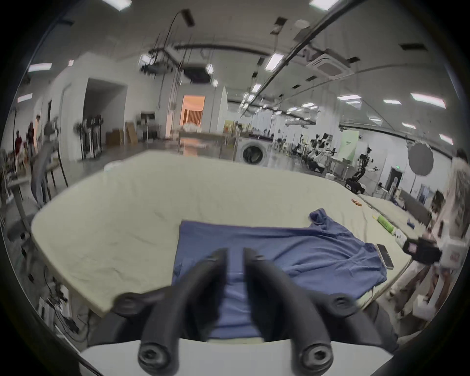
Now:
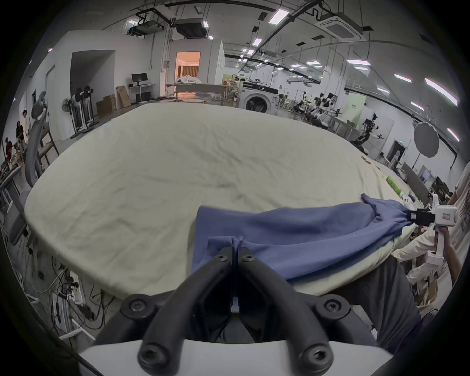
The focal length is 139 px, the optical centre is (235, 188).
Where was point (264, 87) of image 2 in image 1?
[260, 136]
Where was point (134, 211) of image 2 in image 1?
[125, 264]
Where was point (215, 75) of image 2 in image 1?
[217, 121]
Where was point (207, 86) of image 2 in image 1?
[207, 135]
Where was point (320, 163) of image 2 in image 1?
[297, 222]
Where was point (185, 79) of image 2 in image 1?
[187, 127]
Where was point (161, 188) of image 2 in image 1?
[147, 249]
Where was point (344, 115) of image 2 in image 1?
[340, 153]
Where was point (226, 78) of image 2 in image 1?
[227, 124]
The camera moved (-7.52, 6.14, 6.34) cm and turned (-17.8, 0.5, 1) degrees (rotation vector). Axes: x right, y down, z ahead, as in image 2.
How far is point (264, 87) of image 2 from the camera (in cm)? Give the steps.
Match in image 1: (260, 136)
Lens distortion: too large to triangulate
Estimated depth ≈ 176.9 cm
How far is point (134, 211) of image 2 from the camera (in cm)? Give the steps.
Match in image 1: (125, 264)
Lens distortion: too large to triangulate
Estimated depth ≈ 18.6 cm
